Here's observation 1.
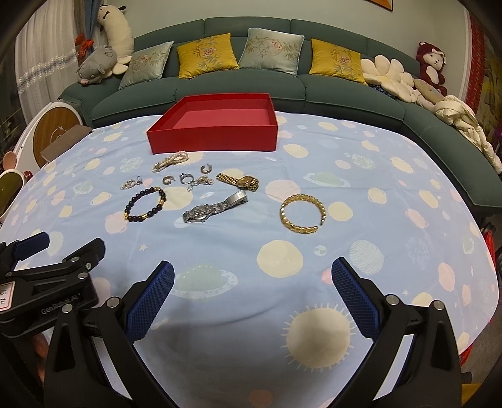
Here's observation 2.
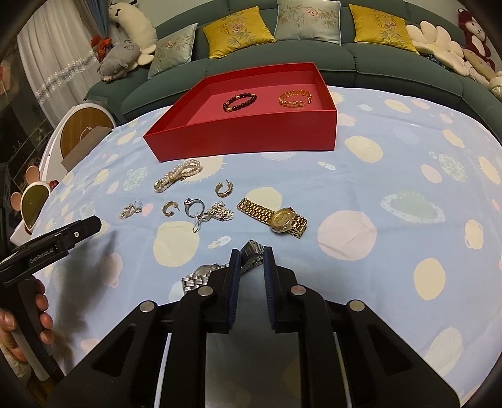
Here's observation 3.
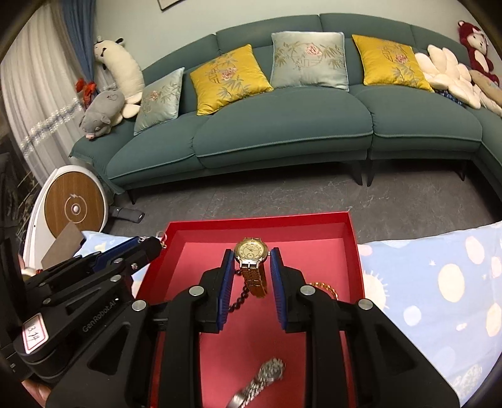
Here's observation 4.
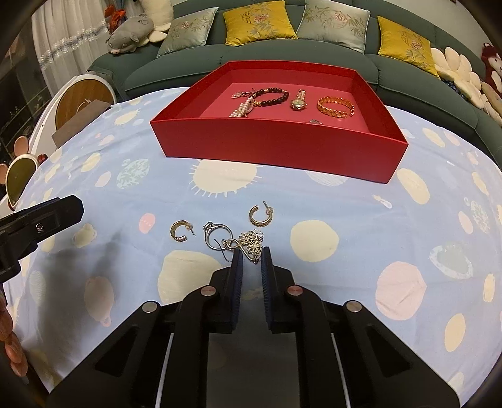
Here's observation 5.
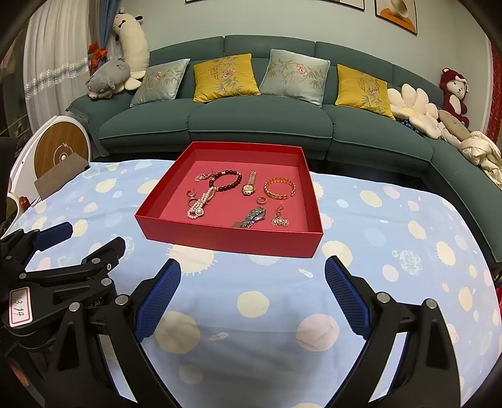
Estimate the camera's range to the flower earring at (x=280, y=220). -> 28.5 centimetres
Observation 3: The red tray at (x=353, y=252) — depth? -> 17.0 centimetres
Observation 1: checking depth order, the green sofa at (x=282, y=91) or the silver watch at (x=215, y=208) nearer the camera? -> the silver watch
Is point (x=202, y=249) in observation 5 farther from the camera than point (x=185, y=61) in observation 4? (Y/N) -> N
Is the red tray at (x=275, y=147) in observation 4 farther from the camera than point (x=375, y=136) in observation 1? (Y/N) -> N
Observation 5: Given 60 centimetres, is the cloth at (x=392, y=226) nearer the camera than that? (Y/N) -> Y
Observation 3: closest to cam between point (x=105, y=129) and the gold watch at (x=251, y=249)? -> the gold watch at (x=251, y=249)
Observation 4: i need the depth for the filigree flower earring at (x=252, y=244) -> 13.2 centimetres
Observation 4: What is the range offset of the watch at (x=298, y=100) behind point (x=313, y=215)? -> 10.3 centimetres
